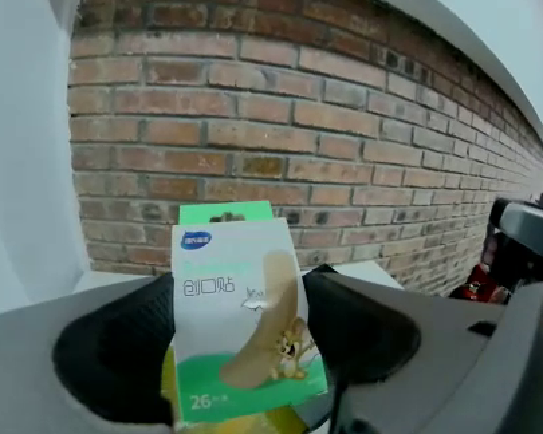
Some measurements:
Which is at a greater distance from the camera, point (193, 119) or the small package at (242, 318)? point (193, 119)
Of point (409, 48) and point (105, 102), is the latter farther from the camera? no
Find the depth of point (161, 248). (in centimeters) roughly 44.5 cm
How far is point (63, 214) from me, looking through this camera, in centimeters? roughly 30.6 cm
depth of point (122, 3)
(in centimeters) roughly 18.9 cm
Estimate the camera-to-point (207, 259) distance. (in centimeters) roughly 10.2 cm
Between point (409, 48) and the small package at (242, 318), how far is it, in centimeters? roughly 68.5 cm
